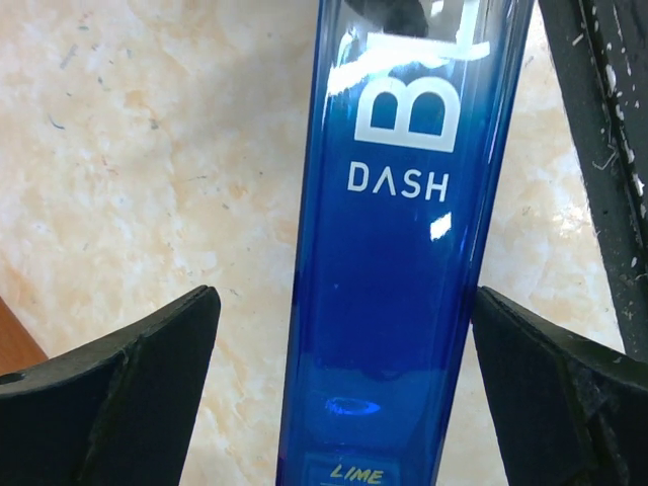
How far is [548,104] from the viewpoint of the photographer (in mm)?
229

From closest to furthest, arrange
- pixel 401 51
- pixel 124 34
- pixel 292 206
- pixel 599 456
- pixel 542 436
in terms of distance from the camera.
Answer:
pixel 599 456
pixel 542 436
pixel 401 51
pixel 292 206
pixel 124 34

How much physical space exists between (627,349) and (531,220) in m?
0.085

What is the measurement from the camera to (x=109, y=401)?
8.2cm

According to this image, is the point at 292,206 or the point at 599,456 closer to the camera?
the point at 599,456

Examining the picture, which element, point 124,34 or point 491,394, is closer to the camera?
point 491,394

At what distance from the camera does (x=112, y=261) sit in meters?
0.356

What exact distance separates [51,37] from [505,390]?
1.378 ft

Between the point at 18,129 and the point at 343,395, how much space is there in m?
0.391

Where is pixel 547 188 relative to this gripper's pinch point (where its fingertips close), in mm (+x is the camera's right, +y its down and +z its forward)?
(115, -49, 84)

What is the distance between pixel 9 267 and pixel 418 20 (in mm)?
429

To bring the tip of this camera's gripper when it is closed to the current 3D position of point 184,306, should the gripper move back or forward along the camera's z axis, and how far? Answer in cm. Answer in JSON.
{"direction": "back", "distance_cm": 2.6}

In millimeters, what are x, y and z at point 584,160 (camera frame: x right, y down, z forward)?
(141, -45, 229)

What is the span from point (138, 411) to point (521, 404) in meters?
0.089

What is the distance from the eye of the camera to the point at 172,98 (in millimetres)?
321

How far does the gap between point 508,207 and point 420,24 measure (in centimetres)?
15.0

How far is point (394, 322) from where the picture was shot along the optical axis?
136 mm

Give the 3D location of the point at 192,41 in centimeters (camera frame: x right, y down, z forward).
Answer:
(-9.2, -14.2, 31.1)

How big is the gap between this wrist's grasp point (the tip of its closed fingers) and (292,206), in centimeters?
15.2

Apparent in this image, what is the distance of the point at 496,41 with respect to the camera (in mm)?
116

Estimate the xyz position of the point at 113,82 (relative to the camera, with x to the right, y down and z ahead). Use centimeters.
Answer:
(-16.1, -12.3, 34.1)

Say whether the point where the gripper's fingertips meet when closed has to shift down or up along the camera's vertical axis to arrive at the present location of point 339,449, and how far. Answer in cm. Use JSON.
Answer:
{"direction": "down", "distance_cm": 4.9}

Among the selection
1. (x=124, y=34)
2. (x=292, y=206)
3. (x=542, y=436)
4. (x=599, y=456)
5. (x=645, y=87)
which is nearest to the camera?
(x=599, y=456)

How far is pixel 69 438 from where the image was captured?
2.78 inches

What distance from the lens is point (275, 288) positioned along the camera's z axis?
30.1 centimetres

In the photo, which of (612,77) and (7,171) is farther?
(7,171)

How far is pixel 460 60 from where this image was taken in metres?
0.119
